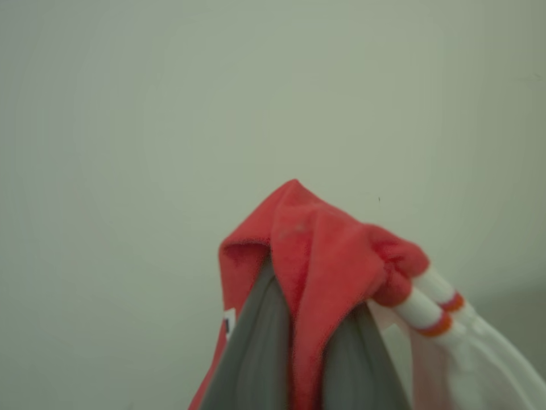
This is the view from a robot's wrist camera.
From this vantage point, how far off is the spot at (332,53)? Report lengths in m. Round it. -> ~0.44 metres
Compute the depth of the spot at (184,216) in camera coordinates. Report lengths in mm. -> ~511 millimetres
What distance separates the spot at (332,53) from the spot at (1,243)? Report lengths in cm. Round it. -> ~65 centimetres
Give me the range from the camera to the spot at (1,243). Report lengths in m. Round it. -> ~0.51 metres
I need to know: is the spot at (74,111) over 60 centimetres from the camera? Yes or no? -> no
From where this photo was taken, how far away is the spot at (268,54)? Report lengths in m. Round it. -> ~0.44 metres
